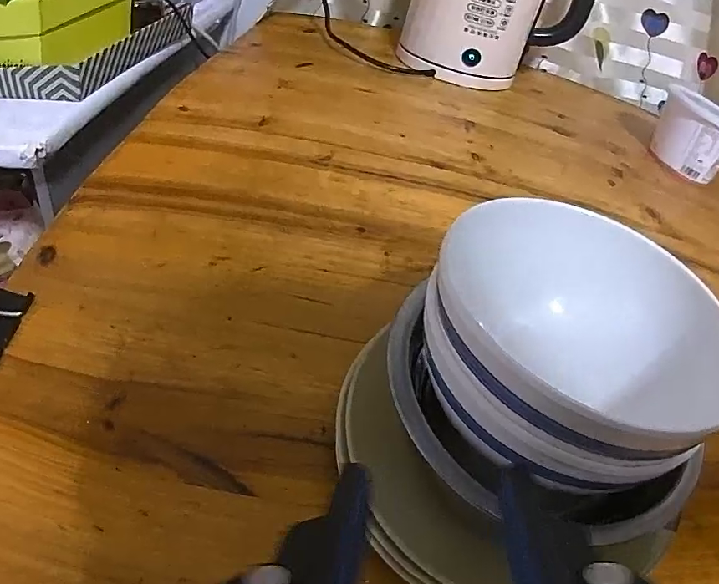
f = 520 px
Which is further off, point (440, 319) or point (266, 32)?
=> Point (266, 32) is the more distant one.
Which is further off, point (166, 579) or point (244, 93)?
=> Point (244, 93) is the more distant one.
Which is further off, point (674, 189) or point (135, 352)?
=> Point (674, 189) is the more distant one.
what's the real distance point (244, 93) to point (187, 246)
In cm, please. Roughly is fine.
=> The distance is about 21 cm.
